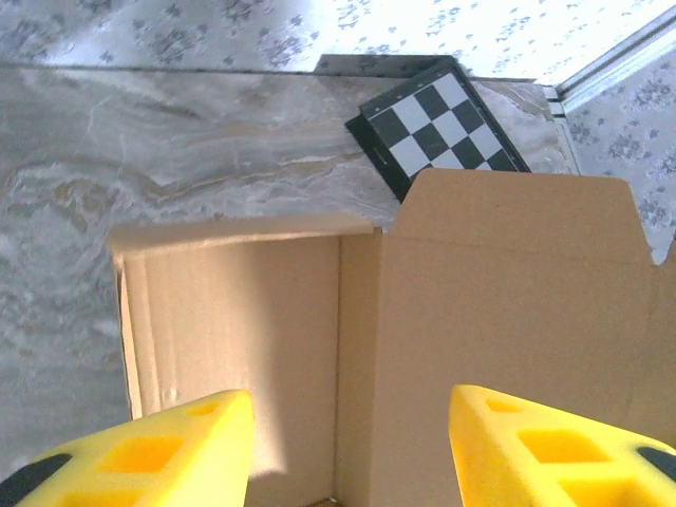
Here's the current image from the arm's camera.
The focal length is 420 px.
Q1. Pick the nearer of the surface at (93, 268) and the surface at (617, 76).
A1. the surface at (93, 268)

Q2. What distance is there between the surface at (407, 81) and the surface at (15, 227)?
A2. 432 mm

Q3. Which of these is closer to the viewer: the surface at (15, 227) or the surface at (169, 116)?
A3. the surface at (15, 227)

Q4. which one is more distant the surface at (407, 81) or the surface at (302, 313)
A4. the surface at (407, 81)

